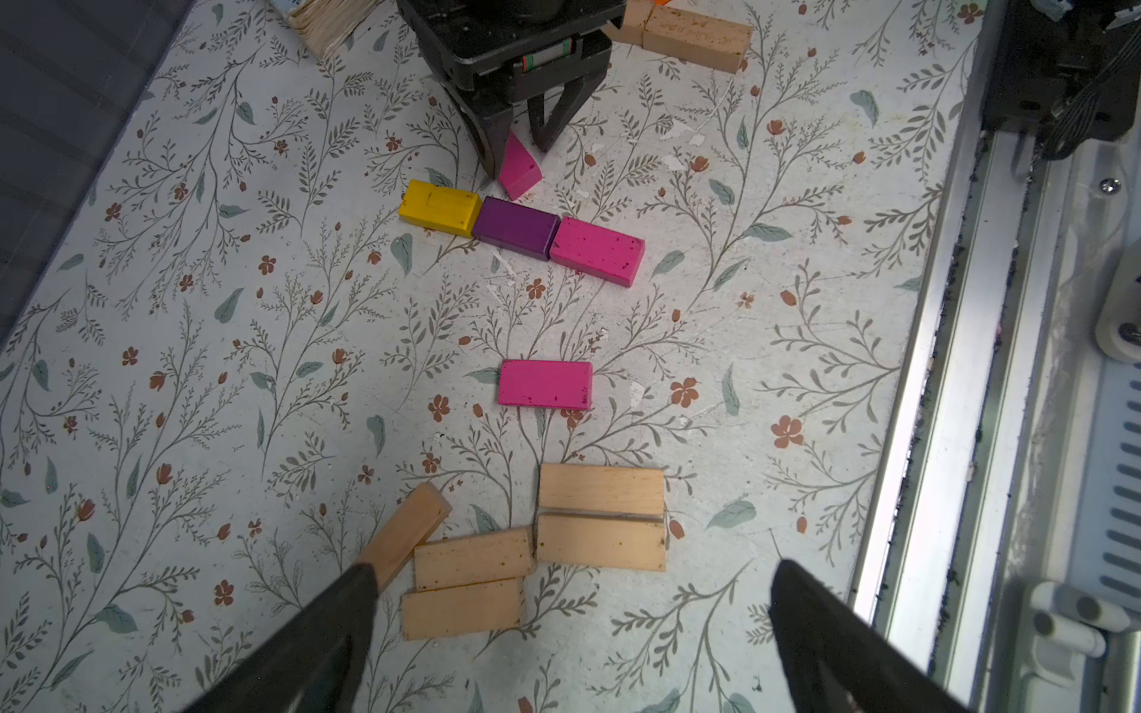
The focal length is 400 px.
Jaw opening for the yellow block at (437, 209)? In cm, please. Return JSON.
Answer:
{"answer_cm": 3.1}
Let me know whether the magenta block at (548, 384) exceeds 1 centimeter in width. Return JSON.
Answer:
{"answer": true}
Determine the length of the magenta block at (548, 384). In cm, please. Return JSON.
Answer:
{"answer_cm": 6.1}
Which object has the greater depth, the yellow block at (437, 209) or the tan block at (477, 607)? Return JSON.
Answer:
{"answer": "yellow block"}
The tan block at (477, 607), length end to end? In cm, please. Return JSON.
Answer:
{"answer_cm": 7.7}
